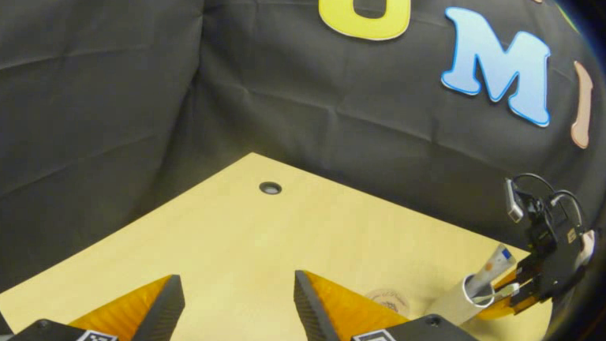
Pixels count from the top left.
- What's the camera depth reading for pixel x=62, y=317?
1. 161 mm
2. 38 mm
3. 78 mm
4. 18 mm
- 1.
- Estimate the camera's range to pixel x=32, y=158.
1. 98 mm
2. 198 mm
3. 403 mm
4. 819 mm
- 3.
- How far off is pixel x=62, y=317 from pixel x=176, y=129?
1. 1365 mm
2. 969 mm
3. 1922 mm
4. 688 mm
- 2.
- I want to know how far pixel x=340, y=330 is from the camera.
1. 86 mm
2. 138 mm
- 1.
